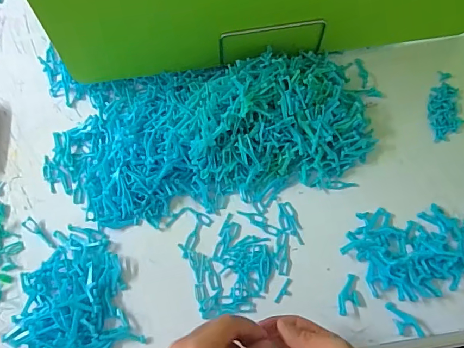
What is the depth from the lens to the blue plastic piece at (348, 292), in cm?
50.9
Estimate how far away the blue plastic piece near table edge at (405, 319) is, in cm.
49.9
